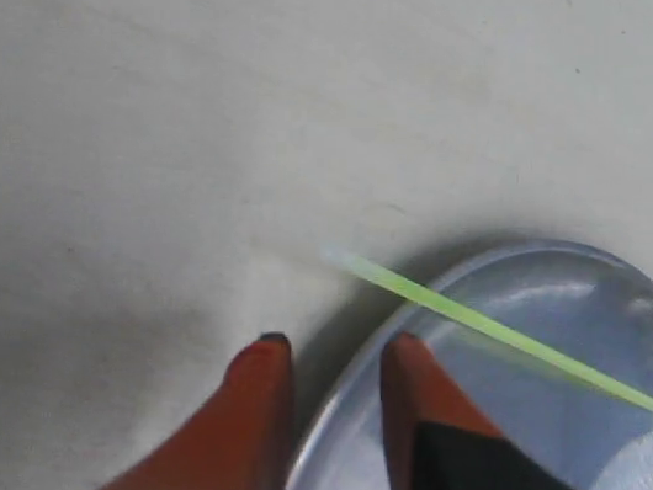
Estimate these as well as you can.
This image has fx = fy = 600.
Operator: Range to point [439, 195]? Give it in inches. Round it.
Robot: About 8 in.
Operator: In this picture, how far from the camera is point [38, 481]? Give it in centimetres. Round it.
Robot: About 13 cm.
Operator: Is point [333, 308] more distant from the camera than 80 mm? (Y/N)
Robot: Y.
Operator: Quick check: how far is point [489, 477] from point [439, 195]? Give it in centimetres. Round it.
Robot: About 14 cm.
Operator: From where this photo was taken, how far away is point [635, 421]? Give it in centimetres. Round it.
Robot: About 25 cm.
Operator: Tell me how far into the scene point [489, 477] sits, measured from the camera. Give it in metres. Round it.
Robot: About 0.07 m.
